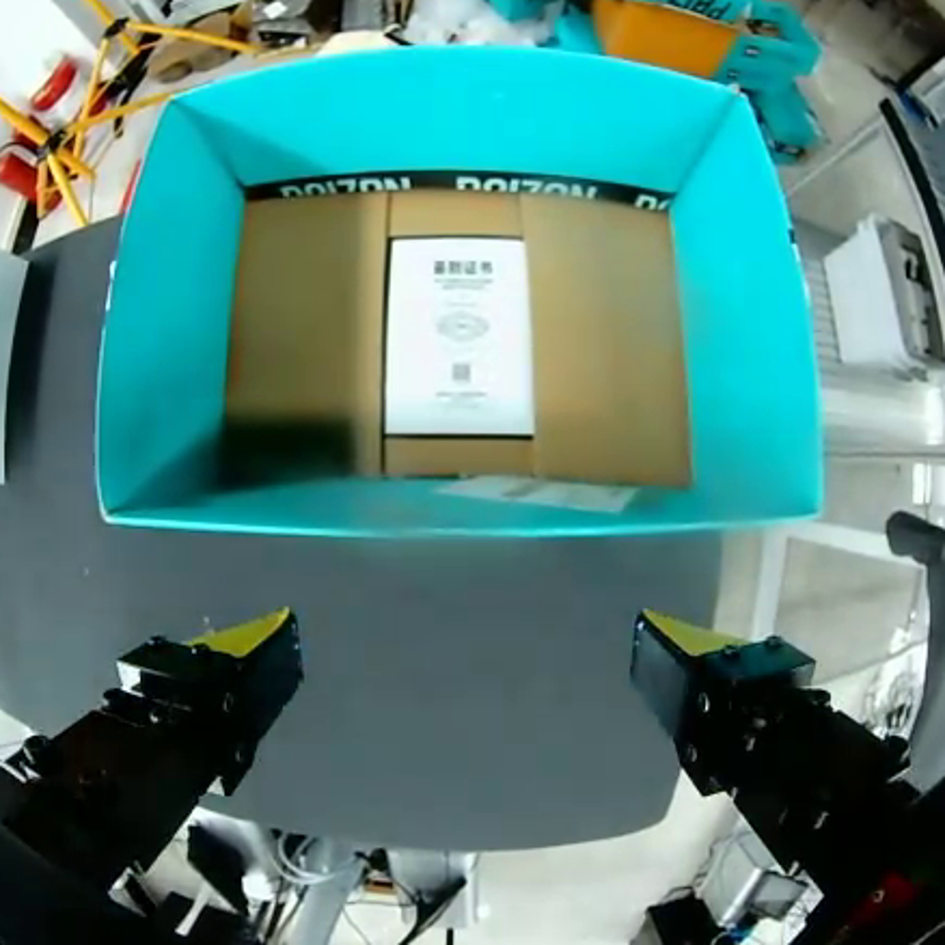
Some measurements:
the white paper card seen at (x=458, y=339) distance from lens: 0.34 m.
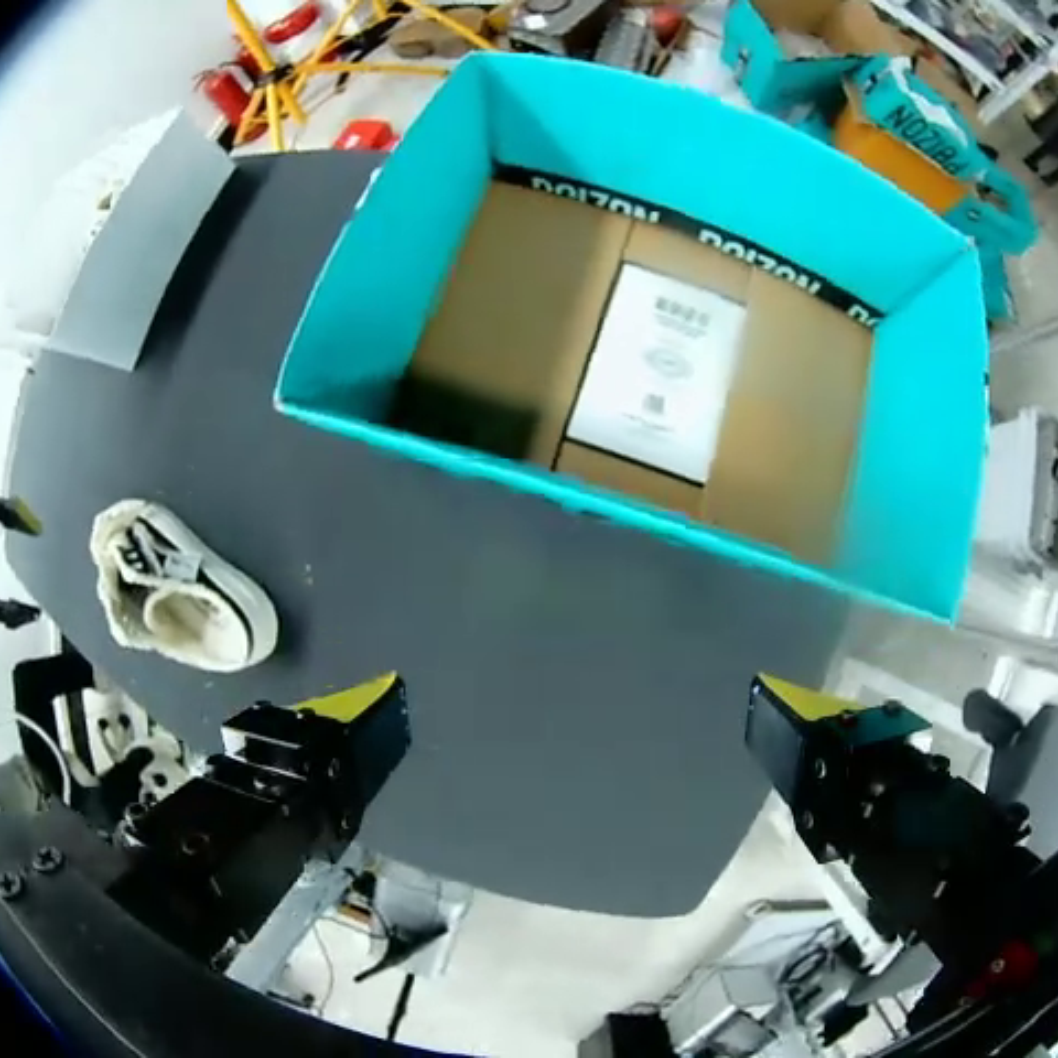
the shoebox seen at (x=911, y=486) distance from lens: 0.28 m.
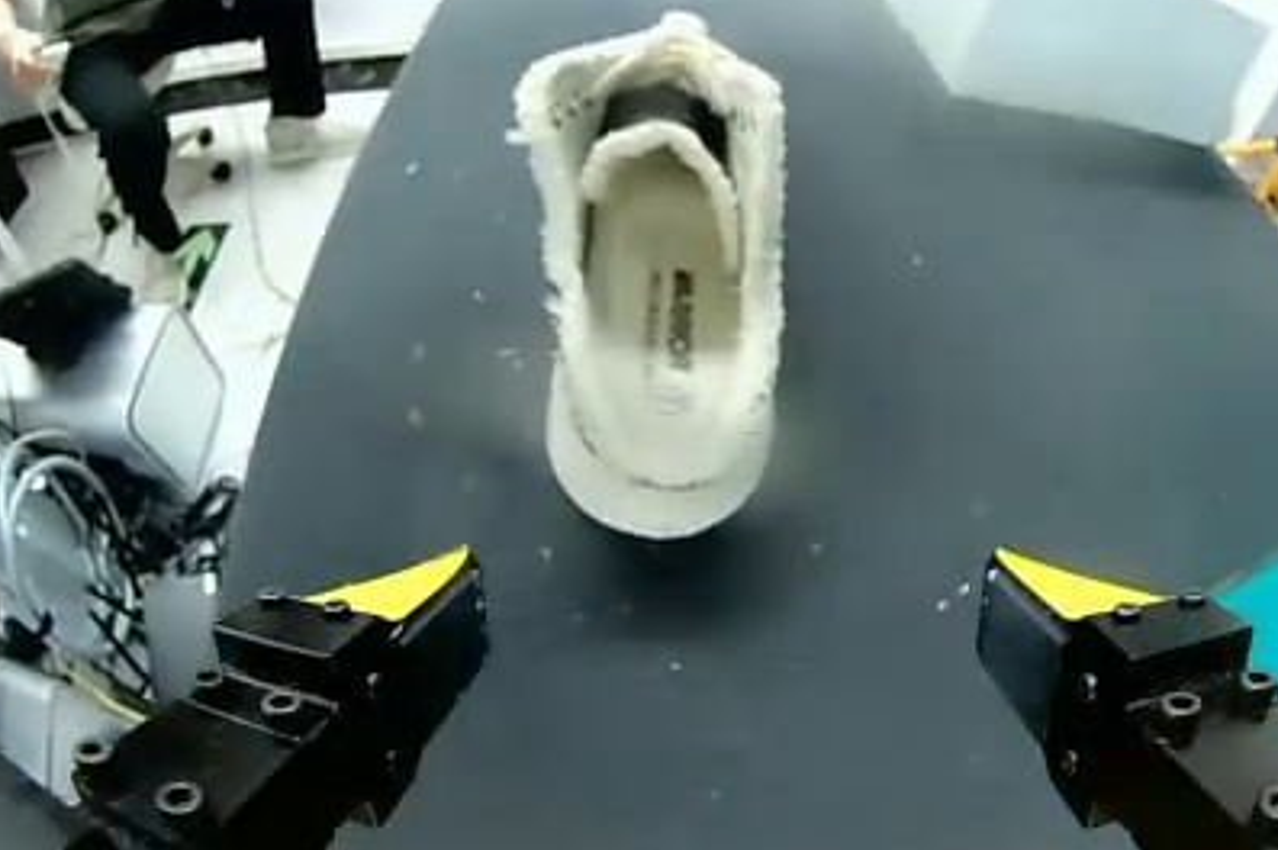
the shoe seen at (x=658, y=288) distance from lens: 0.27 m.
